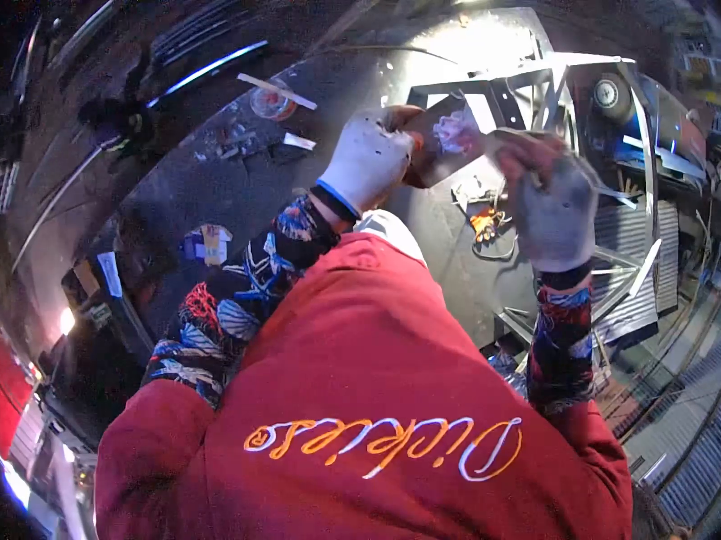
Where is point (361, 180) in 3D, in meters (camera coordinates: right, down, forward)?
(0.001, -0.082, 0.244)

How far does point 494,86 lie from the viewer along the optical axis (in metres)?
0.594

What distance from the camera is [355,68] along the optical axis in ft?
3.481

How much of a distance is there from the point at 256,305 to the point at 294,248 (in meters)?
0.071

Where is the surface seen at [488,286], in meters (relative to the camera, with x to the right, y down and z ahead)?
(0.811, 0.104, 1.627)

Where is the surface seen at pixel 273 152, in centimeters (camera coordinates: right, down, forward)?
(-42.9, -57.0, 121.1)

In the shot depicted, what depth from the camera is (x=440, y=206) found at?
138.7 centimetres

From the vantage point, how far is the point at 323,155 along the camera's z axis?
1.320 m

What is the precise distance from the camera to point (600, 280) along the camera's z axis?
4.755ft

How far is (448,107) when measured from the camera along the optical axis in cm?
27.9

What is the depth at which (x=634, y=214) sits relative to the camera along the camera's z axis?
1933 mm

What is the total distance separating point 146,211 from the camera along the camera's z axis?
1201 millimetres

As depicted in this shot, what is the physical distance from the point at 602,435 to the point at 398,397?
0.211 m

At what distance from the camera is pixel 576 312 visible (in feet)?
0.705

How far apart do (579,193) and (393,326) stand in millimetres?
207
